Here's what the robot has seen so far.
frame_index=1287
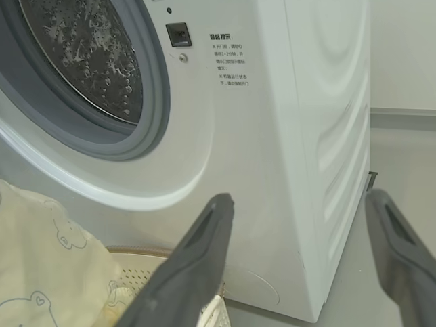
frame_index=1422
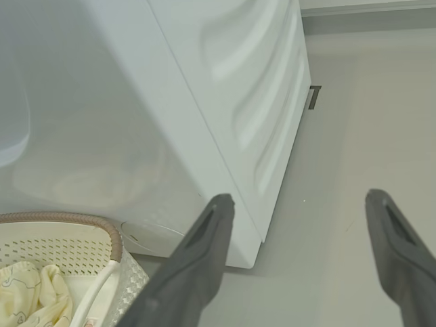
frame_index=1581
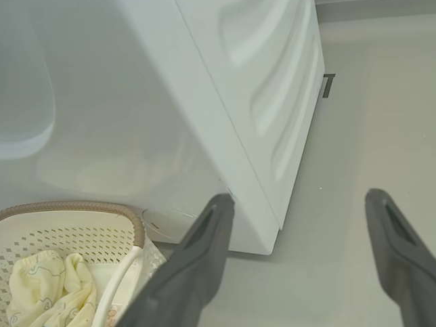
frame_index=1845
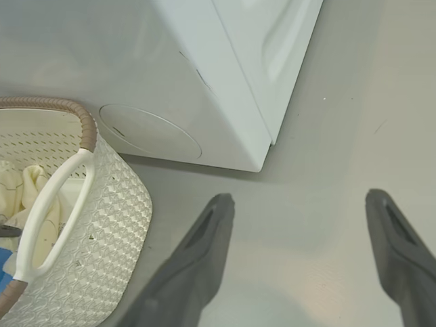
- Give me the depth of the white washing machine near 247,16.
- 30.4 cm
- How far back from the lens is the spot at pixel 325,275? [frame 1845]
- 32.5 cm
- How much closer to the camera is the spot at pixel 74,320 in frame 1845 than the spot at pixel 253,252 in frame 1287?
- 12.1 cm
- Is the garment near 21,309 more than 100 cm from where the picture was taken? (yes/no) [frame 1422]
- no
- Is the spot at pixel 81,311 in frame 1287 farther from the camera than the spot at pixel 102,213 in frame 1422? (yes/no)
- no
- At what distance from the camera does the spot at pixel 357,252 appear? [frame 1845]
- 32.2 cm
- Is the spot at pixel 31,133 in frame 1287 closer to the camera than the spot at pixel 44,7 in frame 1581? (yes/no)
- no
